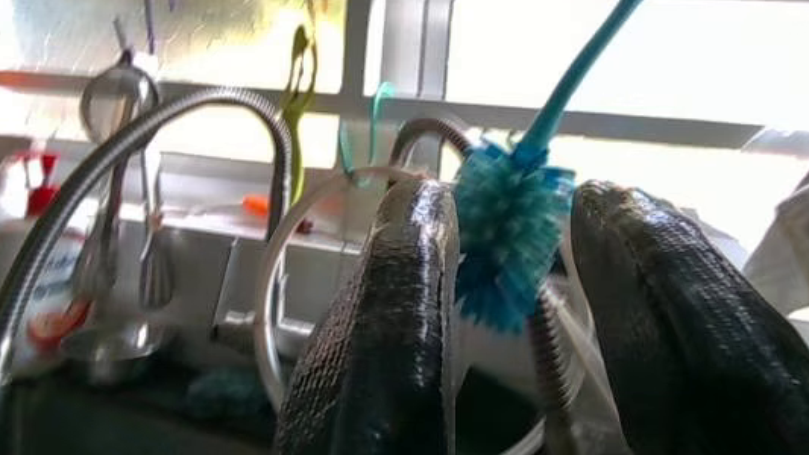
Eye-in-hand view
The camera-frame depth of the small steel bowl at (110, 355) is 51.4 centimetres.
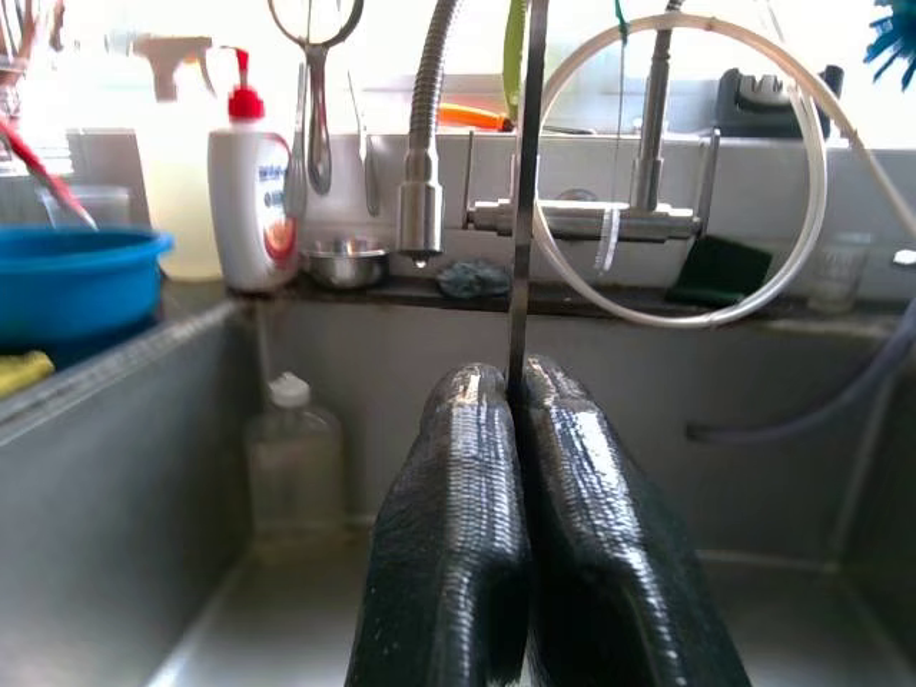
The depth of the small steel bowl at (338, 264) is 48.6 centimetres.
